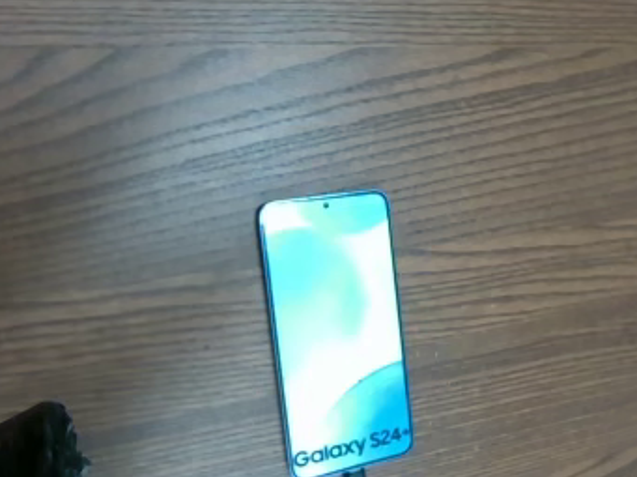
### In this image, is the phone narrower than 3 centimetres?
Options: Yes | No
No

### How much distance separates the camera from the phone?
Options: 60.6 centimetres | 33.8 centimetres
33.8 centimetres

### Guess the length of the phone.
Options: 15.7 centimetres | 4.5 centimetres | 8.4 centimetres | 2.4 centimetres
15.7 centimetres

